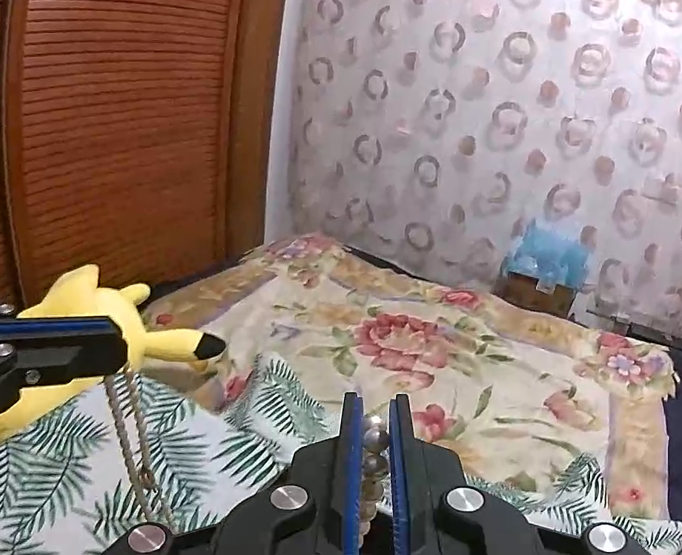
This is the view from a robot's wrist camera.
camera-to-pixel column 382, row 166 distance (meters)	2.16
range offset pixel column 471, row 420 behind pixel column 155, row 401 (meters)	0.43
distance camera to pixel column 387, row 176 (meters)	2.16
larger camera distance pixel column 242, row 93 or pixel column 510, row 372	pixel column 242, row 93
